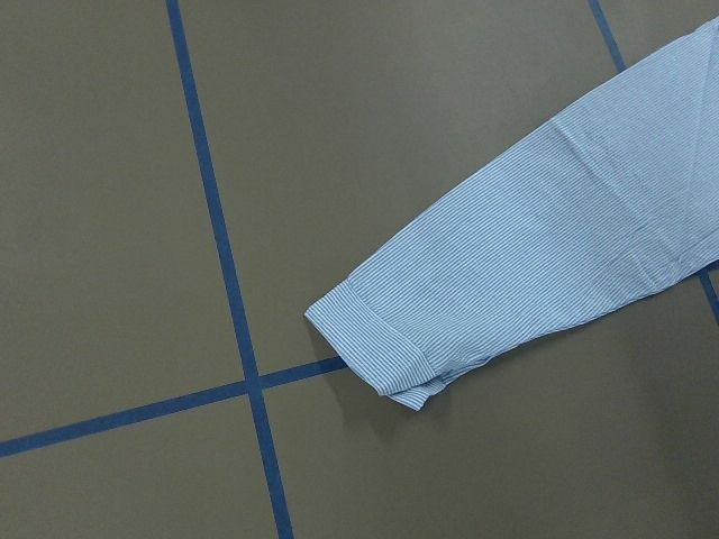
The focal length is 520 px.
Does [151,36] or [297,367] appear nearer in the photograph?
[297,367]

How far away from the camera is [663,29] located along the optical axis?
52.3 cm

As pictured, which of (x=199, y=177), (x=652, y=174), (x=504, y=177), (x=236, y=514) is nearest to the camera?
(x=236, y=514)

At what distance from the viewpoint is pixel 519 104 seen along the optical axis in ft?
1.55

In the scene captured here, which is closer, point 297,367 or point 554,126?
point 297,367

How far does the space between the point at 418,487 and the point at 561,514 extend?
112 mm

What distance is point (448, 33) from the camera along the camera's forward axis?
18.84 inches

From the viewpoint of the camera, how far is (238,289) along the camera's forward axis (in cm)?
39.4

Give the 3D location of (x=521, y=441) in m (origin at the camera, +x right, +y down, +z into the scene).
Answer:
(0.124, 0.130, 0.401)

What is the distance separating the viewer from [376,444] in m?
0.39

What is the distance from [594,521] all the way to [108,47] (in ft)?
1.75

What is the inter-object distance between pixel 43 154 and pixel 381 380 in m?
0.30

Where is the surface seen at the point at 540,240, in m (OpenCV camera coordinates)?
(0.152, -0.027, 0.439)

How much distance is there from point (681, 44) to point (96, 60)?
0.55 meters

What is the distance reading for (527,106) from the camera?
474 mm

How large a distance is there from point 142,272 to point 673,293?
0.44m

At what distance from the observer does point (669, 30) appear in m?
0.52

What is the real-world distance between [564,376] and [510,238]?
0.390ft

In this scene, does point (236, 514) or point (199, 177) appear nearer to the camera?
point (236, 514)

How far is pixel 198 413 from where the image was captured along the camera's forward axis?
1.213ft

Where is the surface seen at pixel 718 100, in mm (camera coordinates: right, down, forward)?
(354, -170, 512)

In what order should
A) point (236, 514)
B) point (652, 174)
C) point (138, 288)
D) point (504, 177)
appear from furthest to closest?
point (652, 174) → point (504, 177) → point (138, 288) → point (236, 514)

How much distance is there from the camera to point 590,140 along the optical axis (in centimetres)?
47.5
